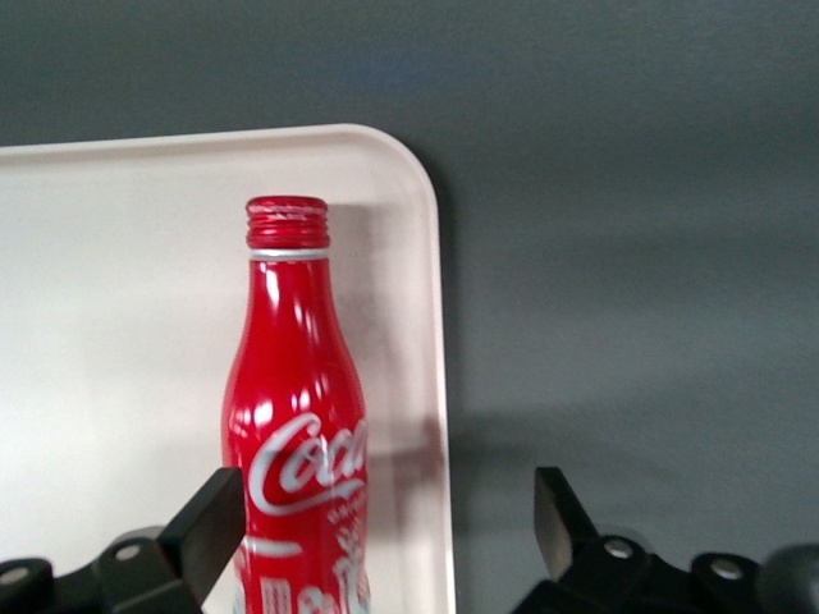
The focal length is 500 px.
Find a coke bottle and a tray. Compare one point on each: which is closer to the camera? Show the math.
Coke bottle: at (294, 425), depth ≈ 15.5 cm
Tray: at (123, 252), depth ≈ 20.7 cm
Comparison: 15.5 < 20.7
Answer: coke bottle
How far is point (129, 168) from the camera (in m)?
0.203
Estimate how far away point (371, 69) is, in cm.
19.4
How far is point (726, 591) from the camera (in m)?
0.083
